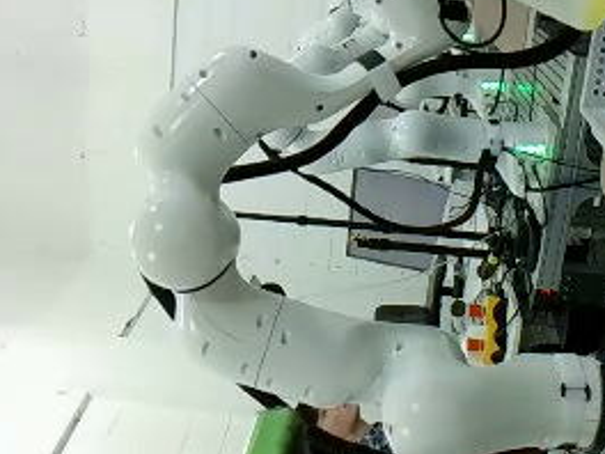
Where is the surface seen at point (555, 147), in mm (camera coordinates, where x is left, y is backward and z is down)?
(-587, -1859, -186)

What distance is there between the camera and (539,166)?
193.3 cm

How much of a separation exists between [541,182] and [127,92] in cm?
298.8

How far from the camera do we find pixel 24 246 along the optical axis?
4682mm

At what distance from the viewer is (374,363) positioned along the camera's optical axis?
0.90 m

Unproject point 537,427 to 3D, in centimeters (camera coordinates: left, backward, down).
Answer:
(-25.4, -87.0, 22.4)

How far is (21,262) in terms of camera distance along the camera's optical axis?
464.0 cm

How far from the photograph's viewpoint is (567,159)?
182.9cm

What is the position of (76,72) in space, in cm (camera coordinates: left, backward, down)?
(123.8, -432.9, -81.7)

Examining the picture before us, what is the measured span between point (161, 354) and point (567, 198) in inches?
100.64

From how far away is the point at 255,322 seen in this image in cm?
86.2

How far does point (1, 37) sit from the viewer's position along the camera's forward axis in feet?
13.86

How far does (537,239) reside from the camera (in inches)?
78.01

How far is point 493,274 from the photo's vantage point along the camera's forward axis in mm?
2317

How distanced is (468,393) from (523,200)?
50.89 inches
